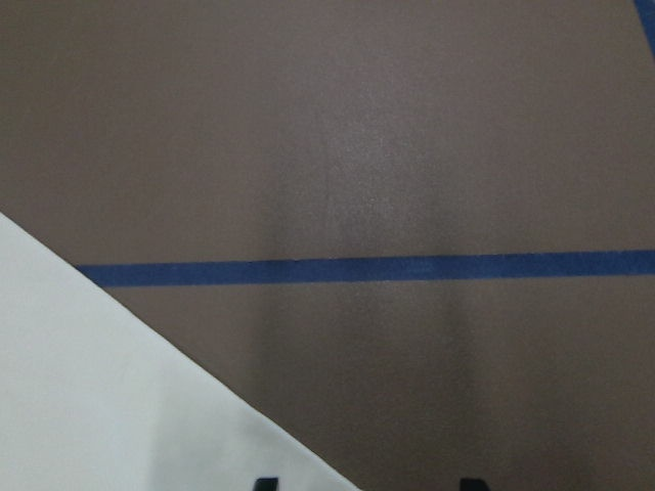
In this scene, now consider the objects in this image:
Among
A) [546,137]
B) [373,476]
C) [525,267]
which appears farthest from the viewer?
[546,137]

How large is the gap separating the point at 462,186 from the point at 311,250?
6.9cm

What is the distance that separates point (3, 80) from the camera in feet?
0.812

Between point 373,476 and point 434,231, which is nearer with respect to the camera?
point 373,476

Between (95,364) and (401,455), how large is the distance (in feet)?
0.389

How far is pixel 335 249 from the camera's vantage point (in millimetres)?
193

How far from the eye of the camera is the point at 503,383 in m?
0.167

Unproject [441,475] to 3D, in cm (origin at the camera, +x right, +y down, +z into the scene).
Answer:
(3.7, 7.7, 15.7)

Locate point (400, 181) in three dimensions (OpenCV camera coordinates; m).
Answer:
(0.031, -0.027, 0.203)

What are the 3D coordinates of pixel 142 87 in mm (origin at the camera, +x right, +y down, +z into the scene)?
(-93, -78, 237)

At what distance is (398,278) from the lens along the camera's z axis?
0.608 ft

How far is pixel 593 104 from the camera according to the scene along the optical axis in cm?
21.0

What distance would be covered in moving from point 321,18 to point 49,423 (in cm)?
22.0

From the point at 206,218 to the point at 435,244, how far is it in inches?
3.82

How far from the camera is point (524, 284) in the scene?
0.180m

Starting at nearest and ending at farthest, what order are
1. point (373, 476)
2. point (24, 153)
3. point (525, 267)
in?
point (373, 476), point (525, 267), point (24, 153)

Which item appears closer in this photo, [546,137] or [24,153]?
[546,137]

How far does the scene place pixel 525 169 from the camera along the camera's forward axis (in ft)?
0.656

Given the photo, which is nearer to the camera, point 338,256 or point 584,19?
point 338,256

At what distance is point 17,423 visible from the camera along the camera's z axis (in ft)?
0.571

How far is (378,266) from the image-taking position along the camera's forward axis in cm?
18.8

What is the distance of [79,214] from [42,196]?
0.022 metres

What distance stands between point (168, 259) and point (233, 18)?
13.8cm
